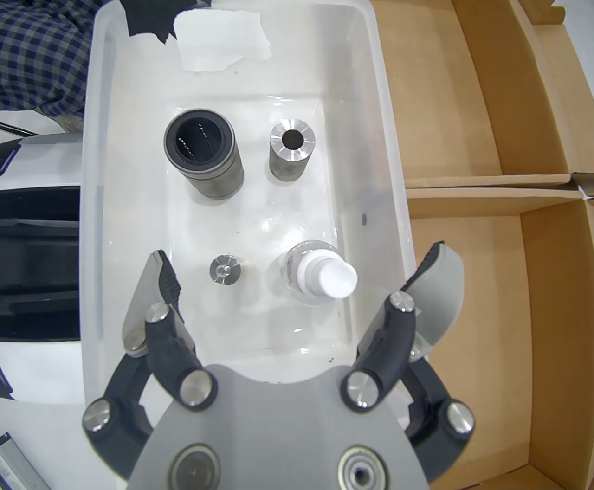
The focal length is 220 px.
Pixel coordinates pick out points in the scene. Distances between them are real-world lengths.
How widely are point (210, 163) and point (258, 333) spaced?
16.2cm

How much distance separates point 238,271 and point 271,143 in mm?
108

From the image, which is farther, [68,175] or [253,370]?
[68,175]

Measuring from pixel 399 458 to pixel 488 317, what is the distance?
27.9cm

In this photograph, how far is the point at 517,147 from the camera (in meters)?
0.231

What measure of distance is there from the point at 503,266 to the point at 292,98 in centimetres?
31.0

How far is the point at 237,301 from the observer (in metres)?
0.218

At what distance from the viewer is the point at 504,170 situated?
0.248 m

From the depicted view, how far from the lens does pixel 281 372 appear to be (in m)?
0.215

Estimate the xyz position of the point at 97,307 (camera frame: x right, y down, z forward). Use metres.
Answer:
(-0.108, 0.040, 0.121)

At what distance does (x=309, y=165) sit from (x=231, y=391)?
0.217 metres

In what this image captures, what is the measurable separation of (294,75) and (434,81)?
0.598 feet

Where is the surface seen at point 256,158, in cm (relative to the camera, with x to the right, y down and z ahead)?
(-3.5, -8.2, 23.2)

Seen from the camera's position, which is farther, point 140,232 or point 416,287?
point 140,232

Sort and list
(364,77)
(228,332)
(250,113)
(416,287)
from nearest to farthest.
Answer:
1. (416,287)
2. (364,77)
3. (228,332)
4. (250,113)

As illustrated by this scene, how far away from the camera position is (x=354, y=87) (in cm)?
18.0

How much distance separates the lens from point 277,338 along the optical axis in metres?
0.218

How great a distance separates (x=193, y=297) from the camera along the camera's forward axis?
0.214 metres

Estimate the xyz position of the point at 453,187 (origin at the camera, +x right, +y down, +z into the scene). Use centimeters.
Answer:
(13.6, -4.1, 17.6)

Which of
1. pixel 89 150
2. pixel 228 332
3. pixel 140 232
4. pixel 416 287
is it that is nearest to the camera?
pixel 416 287

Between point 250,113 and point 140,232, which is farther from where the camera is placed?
point 250,113

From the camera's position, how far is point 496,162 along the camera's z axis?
0.252 metres

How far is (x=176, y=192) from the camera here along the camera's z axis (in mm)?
221
